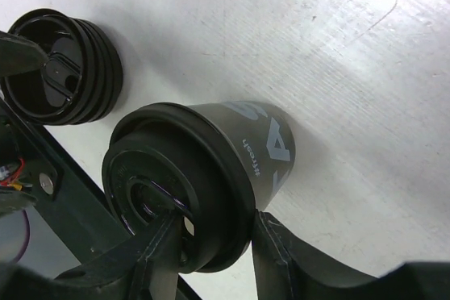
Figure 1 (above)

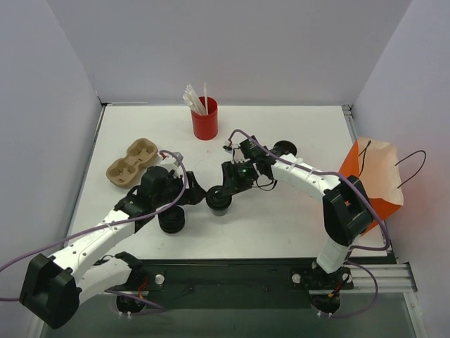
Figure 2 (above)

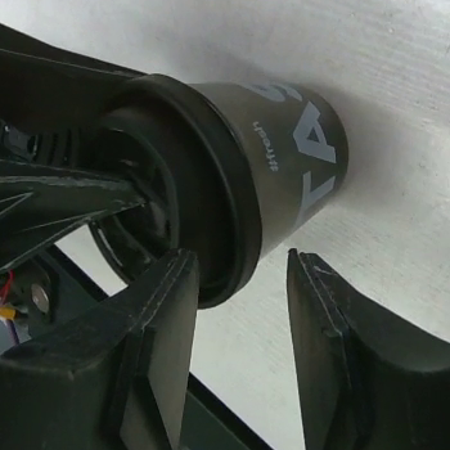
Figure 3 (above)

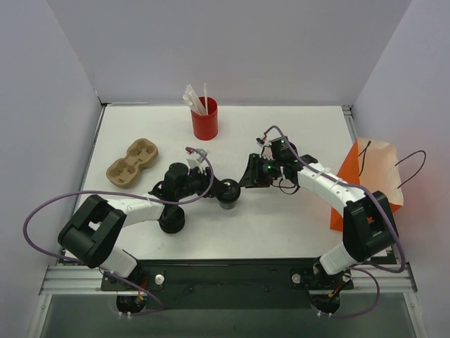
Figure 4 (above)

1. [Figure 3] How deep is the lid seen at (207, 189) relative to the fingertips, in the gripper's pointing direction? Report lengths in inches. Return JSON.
{"value_in": 0.7}
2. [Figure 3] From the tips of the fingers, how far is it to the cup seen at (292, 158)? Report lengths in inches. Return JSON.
{"value_in": 2.0}
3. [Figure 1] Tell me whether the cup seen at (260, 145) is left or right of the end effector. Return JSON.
{"value": "right"}
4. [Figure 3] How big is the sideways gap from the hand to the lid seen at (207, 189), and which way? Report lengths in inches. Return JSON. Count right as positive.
{"right_in": -0.3}
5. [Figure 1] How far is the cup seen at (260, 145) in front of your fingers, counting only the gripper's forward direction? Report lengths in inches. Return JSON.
{"value_in": 1.1}
